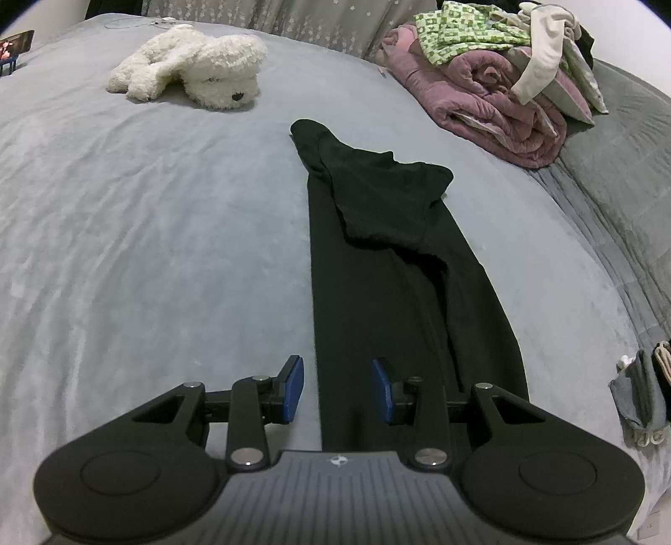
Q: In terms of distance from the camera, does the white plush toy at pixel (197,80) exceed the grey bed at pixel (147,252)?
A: yes
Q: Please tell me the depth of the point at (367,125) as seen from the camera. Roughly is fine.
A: 53 centimetres
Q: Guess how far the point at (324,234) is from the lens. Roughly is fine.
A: 29 centimetres
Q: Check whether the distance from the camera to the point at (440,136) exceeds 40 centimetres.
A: yes
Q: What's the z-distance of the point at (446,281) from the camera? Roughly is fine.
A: 30 centimetres
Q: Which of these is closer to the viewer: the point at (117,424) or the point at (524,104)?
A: the point at (117,424)
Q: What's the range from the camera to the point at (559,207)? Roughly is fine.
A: 79 centimetres
